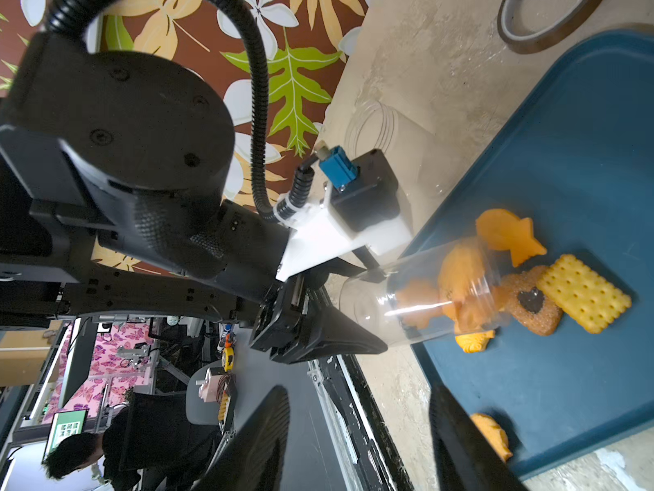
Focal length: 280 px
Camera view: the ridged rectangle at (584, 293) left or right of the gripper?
Hmm, right.
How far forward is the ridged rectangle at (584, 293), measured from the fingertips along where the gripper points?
Roughly 10.0 cm.
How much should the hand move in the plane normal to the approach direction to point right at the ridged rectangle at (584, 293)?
It's 16.2 cm to the right and 2.9 cm down in the gripper's frame.
